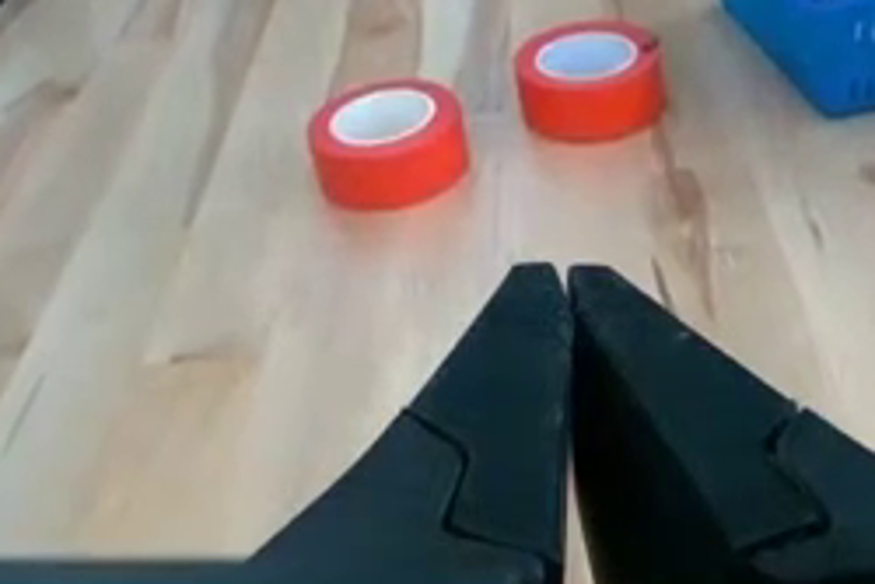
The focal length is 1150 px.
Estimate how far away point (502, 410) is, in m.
0.07
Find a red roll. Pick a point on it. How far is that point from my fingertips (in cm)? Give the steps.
Where the fingertips would meet: at (589, 332), depth ≈ 10.9 cm
Red roll: at (386, 127), depth ≈ 45.6 cm
Ahead = object depth − fingertip depth = 45.6 − 10.9 = 34.7 cm
Right of the fingertips ≈ -4.7 cm
Down from the fingertips ≈ -2.3 cm
Total distance = √(ahead² + right² + down²) = √(34.7² + (-4.7)² + (-2.3)²) = 35.1 cm
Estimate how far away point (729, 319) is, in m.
0.36
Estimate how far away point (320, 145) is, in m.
0.45
